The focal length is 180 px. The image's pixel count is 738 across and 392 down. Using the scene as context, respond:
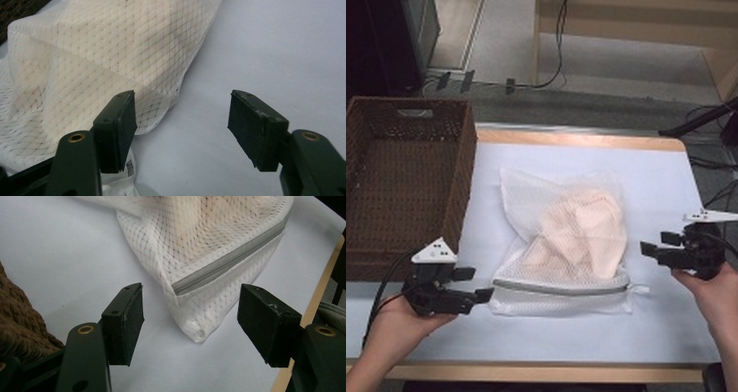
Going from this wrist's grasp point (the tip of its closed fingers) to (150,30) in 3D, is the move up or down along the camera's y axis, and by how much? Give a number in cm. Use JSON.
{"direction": "up", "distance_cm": 6.2}

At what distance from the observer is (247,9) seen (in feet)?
0.707

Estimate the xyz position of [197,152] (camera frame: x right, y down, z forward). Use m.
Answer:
(0.023, 0.048, 0.156)

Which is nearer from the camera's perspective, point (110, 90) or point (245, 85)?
point (110, 90)

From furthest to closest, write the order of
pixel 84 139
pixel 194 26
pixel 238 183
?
pixel 194 26, pixel 238 183, pixel 84 139

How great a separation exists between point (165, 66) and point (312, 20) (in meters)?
0.169

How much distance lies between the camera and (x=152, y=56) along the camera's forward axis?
146mm

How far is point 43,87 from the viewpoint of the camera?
0.169m

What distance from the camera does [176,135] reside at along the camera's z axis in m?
0.168

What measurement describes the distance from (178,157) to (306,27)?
18.8 cm

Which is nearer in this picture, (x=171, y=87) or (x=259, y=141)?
(x=259, y=141)

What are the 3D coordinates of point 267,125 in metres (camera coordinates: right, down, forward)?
(0.040, 0.011, 0.074)

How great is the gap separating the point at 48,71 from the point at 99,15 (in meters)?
0.072

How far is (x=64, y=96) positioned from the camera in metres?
0.153

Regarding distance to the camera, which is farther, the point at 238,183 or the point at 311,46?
the point at 311,46

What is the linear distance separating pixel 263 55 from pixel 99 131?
177mm

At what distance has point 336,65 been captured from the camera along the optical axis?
16.0 cm

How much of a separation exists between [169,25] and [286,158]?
0.397ft

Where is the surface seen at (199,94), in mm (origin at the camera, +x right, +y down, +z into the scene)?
(28, -4, 181)

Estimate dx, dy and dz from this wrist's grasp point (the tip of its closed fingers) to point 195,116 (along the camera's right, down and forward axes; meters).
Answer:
(0.013, 0.009, 0.059)

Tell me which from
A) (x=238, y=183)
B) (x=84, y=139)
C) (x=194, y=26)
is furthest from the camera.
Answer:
(x=194, y=26)

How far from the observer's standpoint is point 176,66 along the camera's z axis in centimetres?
15.8

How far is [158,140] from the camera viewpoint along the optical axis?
16.9cm

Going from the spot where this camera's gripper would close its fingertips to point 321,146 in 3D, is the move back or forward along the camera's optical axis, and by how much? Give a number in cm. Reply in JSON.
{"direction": "back", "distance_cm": 4.9}

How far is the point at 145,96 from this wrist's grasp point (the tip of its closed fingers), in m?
0.049

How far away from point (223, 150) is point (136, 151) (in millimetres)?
80

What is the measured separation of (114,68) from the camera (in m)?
0.144
